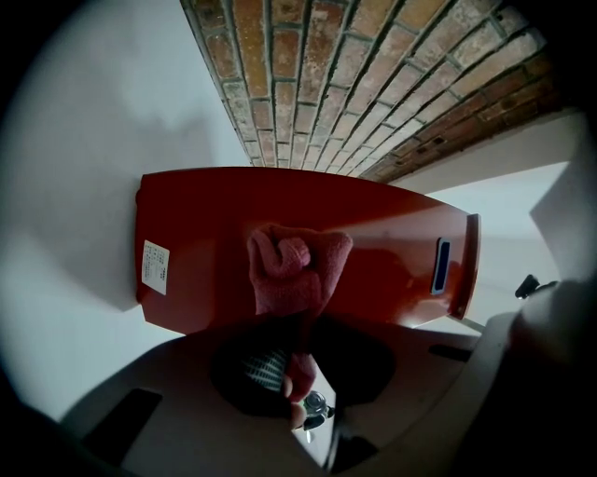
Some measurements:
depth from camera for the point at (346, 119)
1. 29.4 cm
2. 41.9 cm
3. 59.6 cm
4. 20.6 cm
1
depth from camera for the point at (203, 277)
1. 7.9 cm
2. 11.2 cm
2
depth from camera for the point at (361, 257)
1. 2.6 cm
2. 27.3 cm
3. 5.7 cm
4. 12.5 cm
4
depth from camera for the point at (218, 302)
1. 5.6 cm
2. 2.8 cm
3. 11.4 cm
3
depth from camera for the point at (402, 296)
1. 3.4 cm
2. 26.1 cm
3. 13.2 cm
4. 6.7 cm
3
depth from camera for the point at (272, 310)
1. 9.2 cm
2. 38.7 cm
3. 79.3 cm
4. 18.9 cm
1
